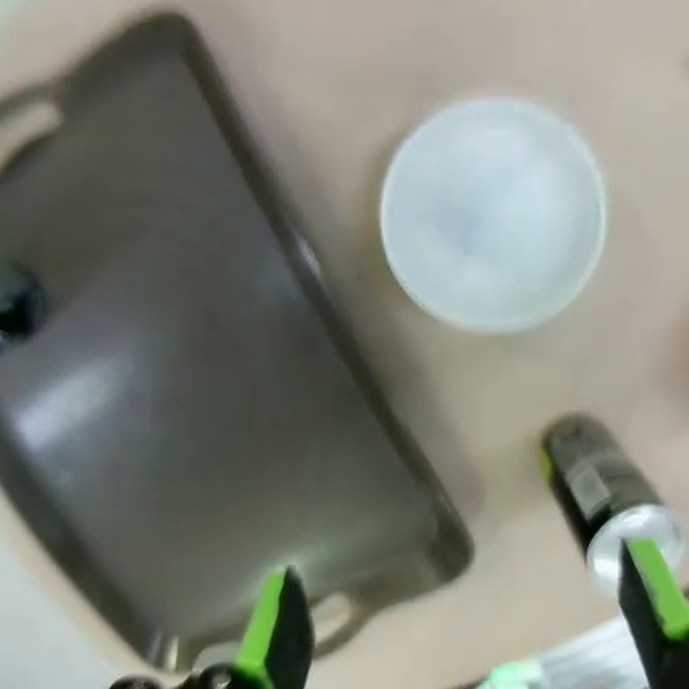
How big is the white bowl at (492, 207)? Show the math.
Physical size ~ 13.2 cm
Edges: (493, 99), (493, 331)
Size in pixels = 331 - 99 = 232 px
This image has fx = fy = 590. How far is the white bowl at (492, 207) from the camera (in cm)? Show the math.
Distance = focal length * physical size / size in pixels = 590 * 13.2 / 232 = 33.6 cm
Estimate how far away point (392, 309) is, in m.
0.341
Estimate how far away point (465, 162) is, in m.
0.315
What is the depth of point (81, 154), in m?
0.279
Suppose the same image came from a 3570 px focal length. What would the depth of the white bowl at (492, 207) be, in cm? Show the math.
Distance = focal length * physical size / size in pixels = 3570 * 13.2 / 232 = 203.1 cm
